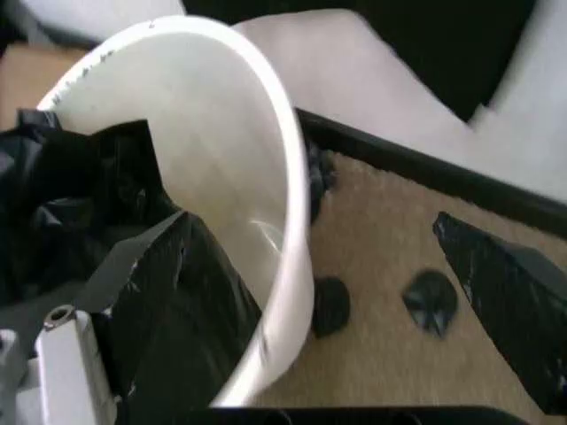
Question: Please report the distance between the lens and the spot at x=314, y=171. Tell me briefly.
Answer: The spot at x=314, y=171 sits about 45.8 centimeters away.

Question: Please report the distance between the lens and the spot at x=89, y=116. Tell me briefly.
Answer: The spot at x=89, y=116 sits about 26.7 centimeters away.

Question: Please report the distance between the lens and the spot at x=59, y=121. Tell me briefly.
Answer: The spot at x=59, y=121 sits about 25.5 centimeters away.

Question: Please report the distance between the lens and the spot at x=357, y=150. Tell me briefly.
Answer: The spot at x=357, y=150 sits about 43.8 centimeters away.

Question: Please report the distance between the lens and the spot at x=314, y=401. Tell me briefly.
Answer: The spot at x=314, y=401 sits about 37.9 centimeters away.

